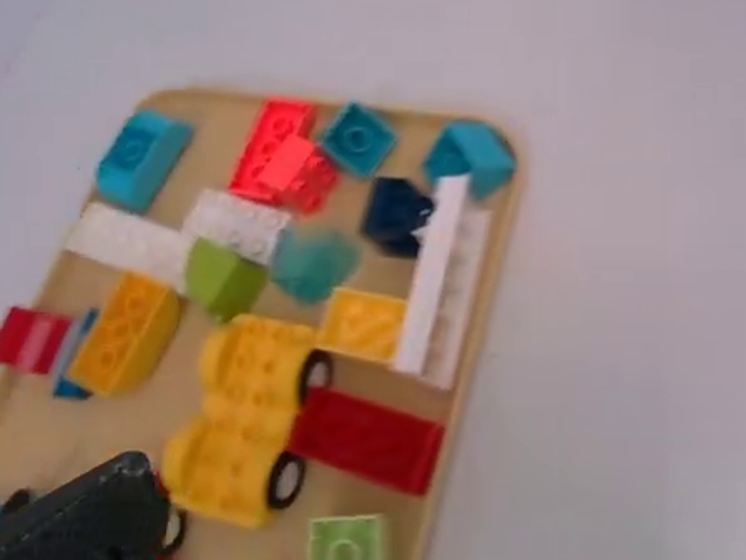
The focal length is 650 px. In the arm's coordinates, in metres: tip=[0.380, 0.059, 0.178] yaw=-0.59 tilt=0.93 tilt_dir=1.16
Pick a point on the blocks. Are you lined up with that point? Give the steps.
Blocks: pixel (366, 441)
Spot straight below the gripper: (582, 541)
Error right in the image ≈ -0.092 m
Error up in the image ≈ 0.042 m
Image right, in the arm's axes = (cos(yaw), sin(yaw)) = (cos(-0.59), sin(-0.59)) = (0.831, -0.556)
Image up, in the arm's axes = (-sin(yaw), cos(yaw)) = (0.556, 0.831)
Move = error right * image right + error up * image up = -0.092 * (0.831, -0.556) + 0.042 * (0.556, 0.831) = (-0.053, 0.086) m
Target = tip + move = (0.380, 0.059) + (-0.053, 0.086) = (0.327, 0.145) m
Distance to move = sqrt((-0.053)^2 + 0.086^2) = 0.101 m
Lined up (within 0.02 m)? 0.101 >= 0.02, so no
